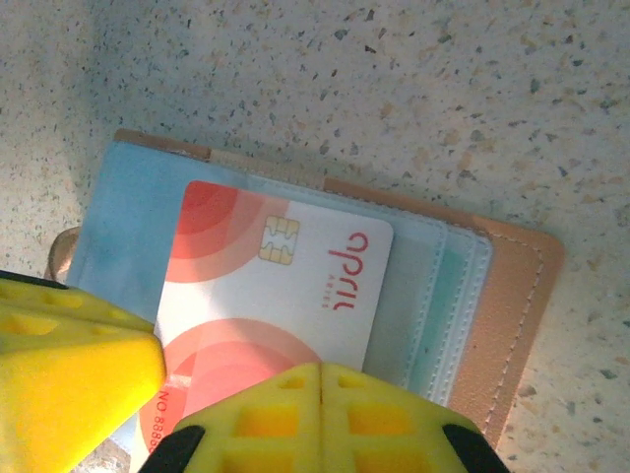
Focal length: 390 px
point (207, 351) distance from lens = 0.099 m
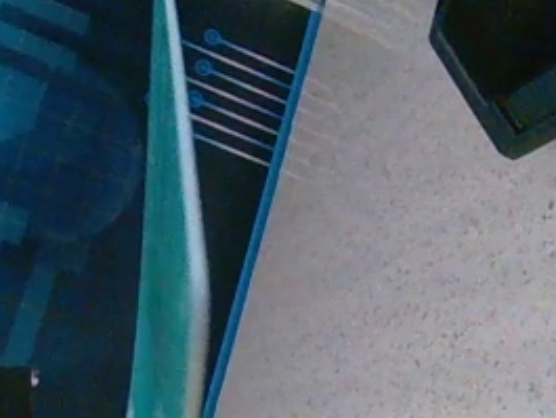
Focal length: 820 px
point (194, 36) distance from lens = 0.873 m
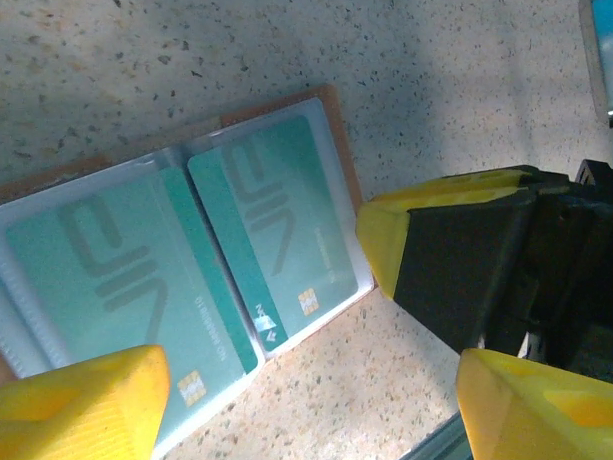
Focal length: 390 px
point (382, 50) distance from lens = 0.200 m
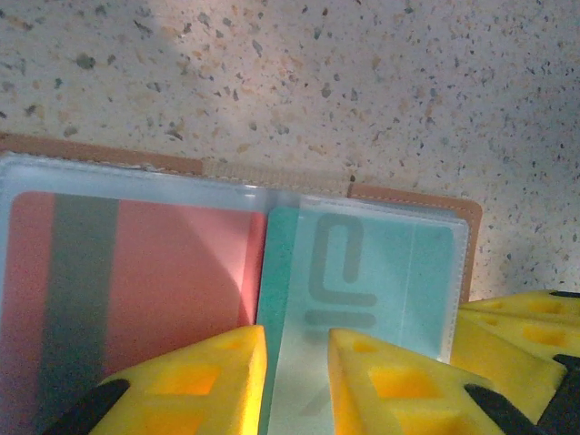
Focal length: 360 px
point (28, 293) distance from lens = 0.070 m
